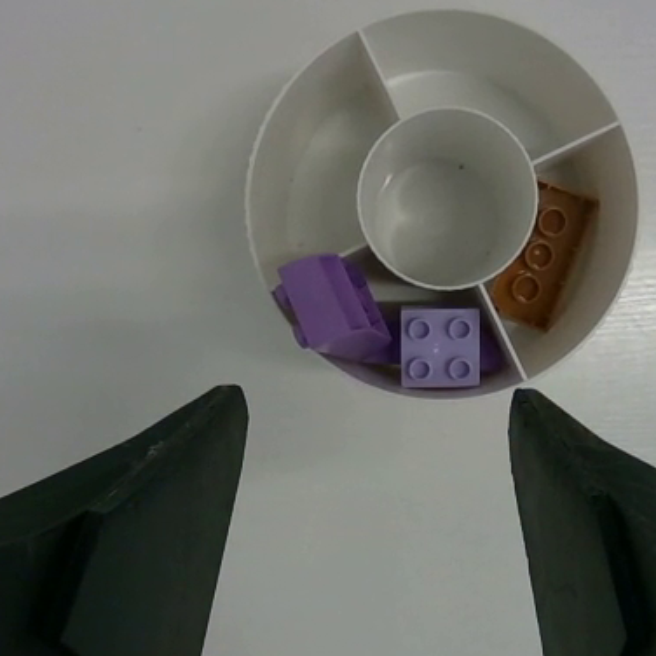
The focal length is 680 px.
**Which object has the greater depth, the purple lego at [440, 337] or the round cup at [449, 194]? Answer in JSON.**
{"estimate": "round cup"}

**Hey, how wide's the purple lego at [440, 337], in inches? Answer in JSON.**
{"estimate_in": 1.2}

**How far are the purple lego at [440, 337] and the orange lego at [526, 290] from each other, in inches? Answer in JSON.**
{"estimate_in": 2.4}

